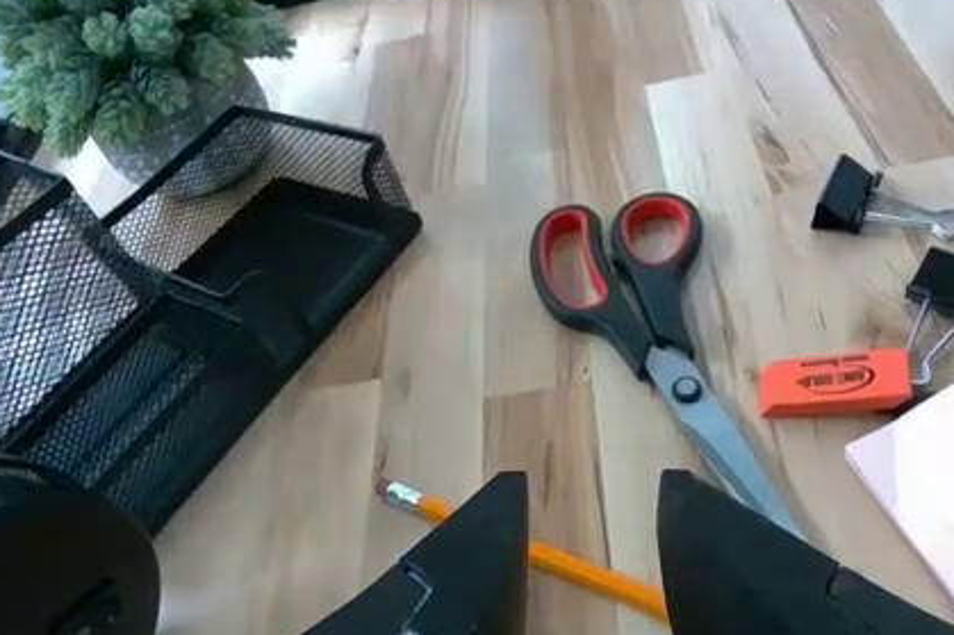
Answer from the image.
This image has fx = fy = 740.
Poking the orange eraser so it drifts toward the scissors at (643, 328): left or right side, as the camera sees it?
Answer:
right
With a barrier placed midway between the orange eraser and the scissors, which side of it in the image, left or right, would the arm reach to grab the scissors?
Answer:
left
